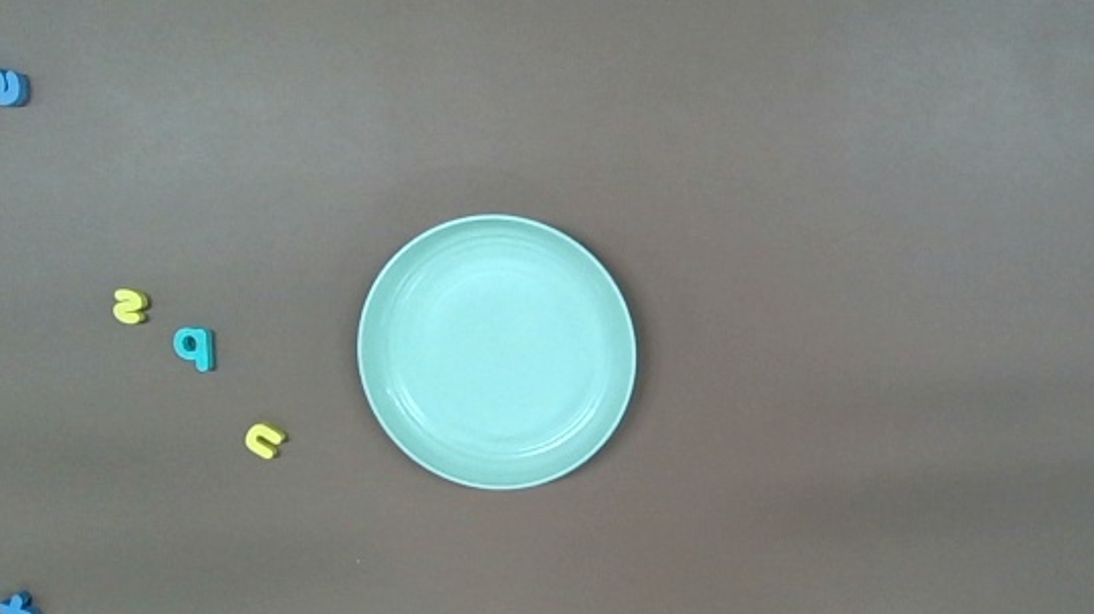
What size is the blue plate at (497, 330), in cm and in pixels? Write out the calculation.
Actual size: about 19.8 cm
Opposite edges: (358, 351), (634, 351)
Size in pixels = 634 - 358 = 276 px
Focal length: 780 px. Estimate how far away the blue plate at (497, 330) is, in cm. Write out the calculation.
Distance from the camera = focal length * actual size / size in pixels = 780 * 19.8 / 276 = 56.0 cm
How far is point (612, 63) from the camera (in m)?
0.536
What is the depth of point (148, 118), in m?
0.544
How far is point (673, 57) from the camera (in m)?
0.535
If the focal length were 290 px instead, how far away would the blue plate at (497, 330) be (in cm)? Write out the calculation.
Distance from the camera = focal length * actual size / size in pixels = 290 * 19.8 / 276 = 20.8 cm
